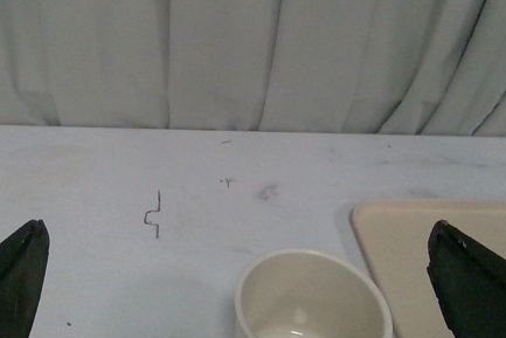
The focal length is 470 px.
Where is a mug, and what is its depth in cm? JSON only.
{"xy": [312, 336], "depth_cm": 36.3}
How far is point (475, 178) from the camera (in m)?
0.546
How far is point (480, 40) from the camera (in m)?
0.523
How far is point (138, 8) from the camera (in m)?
0.510
